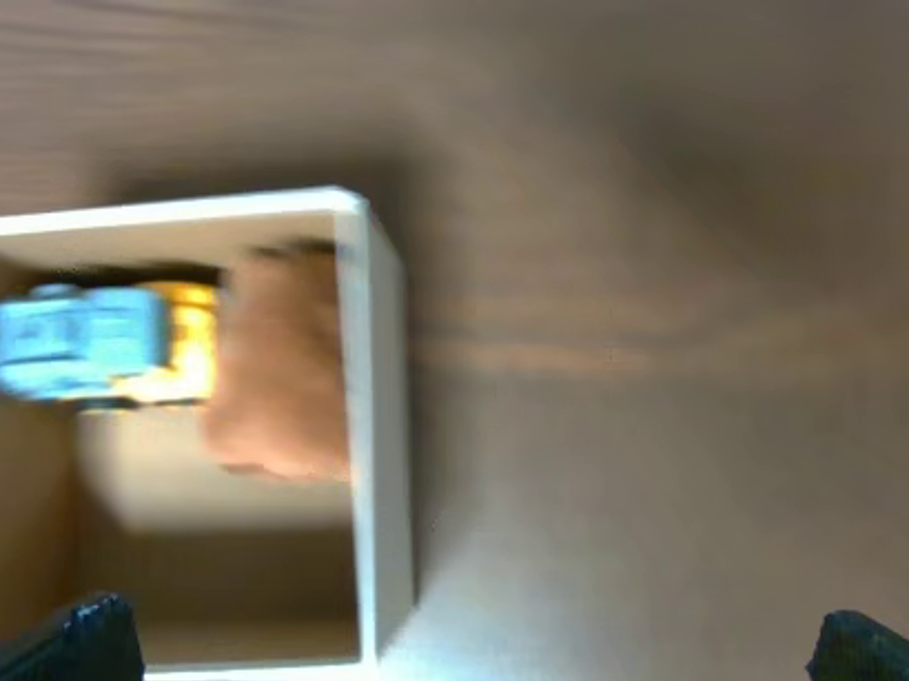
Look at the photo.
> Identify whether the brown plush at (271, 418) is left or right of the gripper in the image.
Left.
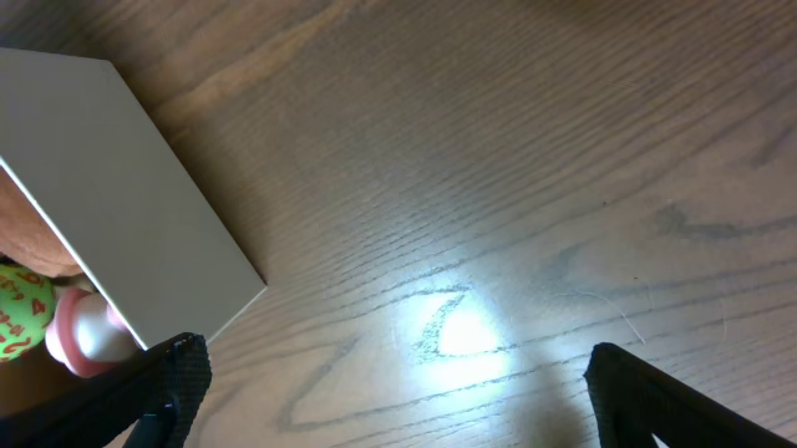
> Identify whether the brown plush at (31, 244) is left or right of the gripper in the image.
Left.
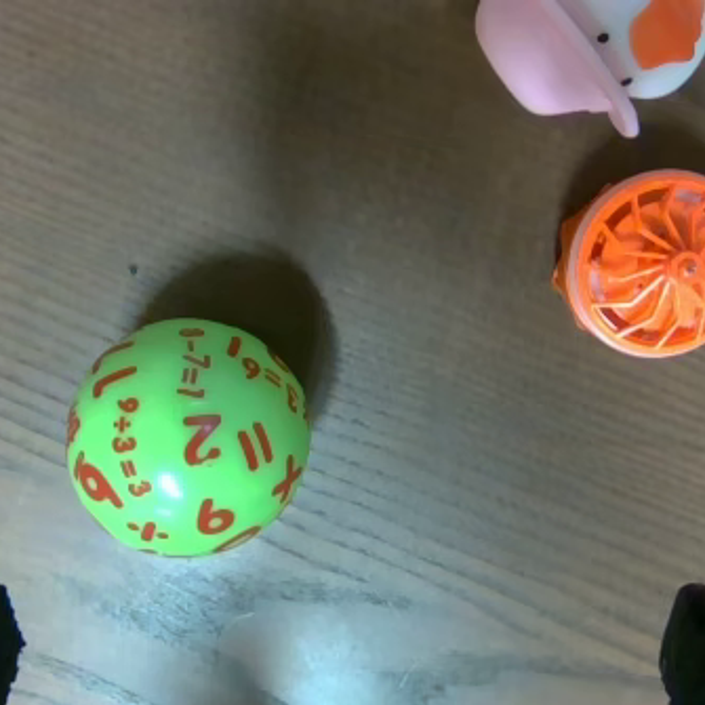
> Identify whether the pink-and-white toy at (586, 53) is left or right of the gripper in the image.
Right.
